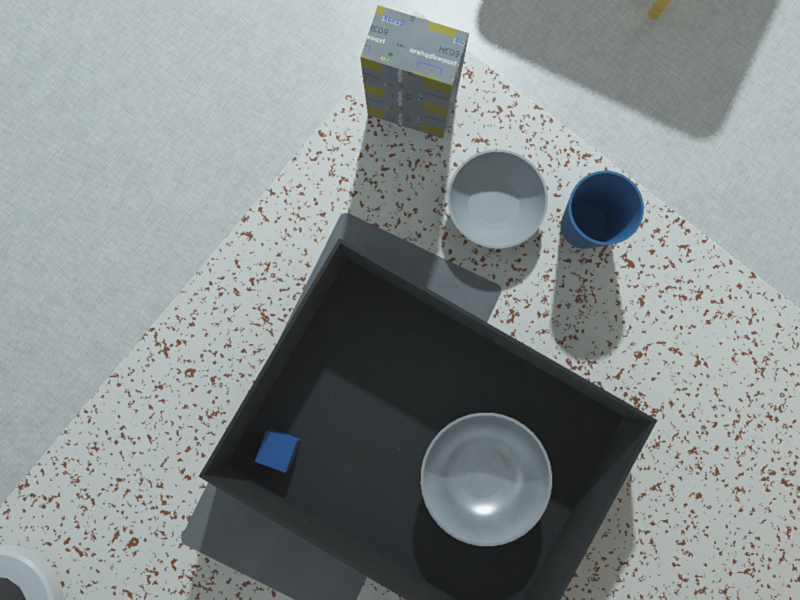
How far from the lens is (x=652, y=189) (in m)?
1.677

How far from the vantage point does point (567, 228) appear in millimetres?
960

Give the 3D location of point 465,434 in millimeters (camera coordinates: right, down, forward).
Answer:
(79, 162, 980)

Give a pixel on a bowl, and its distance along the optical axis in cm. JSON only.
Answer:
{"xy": [486, 479], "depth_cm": 98.6}

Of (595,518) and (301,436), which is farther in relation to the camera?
(301,436)

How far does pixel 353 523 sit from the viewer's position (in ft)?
3.232

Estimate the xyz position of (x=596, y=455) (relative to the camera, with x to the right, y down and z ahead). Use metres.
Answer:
(0.240, 0.190, 0.992)

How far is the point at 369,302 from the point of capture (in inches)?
39.76

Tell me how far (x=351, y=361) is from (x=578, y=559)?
348 millimetres

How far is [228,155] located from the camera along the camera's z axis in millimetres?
1685

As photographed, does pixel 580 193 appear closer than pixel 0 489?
Yes

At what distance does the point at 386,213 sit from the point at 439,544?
411 millimetres

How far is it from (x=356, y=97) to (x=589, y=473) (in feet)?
1.811

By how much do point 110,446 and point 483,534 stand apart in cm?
46.4

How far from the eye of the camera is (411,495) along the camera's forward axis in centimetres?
98.8

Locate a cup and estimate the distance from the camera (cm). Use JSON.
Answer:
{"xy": [602, 210], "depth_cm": 101.4}

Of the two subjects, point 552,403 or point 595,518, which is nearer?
point 595,518

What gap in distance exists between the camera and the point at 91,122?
1.692 m

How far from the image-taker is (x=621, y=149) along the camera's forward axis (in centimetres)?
168.5
